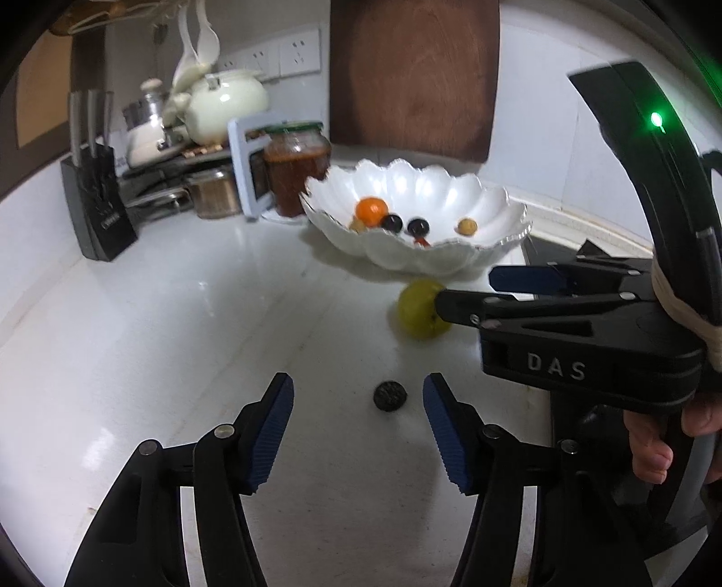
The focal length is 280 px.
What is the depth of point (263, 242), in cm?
35.7
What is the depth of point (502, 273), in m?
0.169
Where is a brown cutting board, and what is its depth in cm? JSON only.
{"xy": [402, 92], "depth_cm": 32.8}
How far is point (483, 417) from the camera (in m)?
0.172
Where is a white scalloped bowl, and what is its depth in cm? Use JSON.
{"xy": [429, 194], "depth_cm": 41.4}
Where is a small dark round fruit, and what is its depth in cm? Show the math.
Pixel: (389, 396)
Edge pixels: (374, 403), (404, 388)
Size in pixels = √((404 - 374)² + (403 - 388)²) = 34 px
Physical size ≈ 2.2 cm
Distance from the camera = focal length · physical size / size in pixels = 280 · 2.2 / 34 = 18.1 cm
